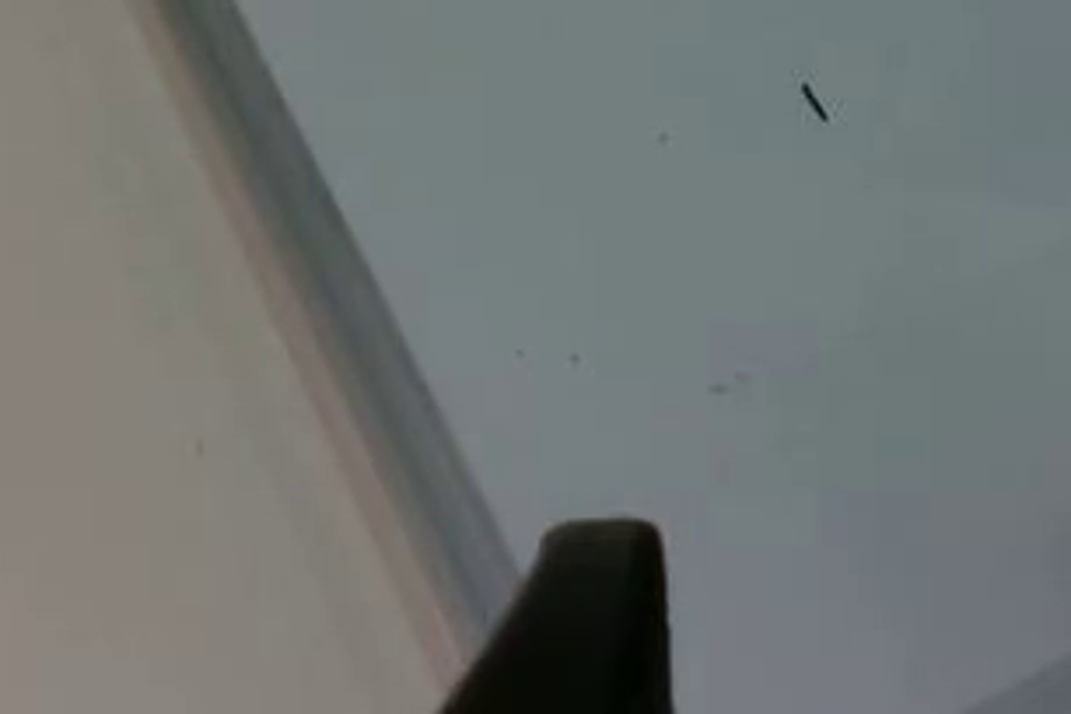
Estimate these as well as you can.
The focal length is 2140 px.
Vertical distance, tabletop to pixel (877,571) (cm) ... 0.0
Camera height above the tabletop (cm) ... 37.9
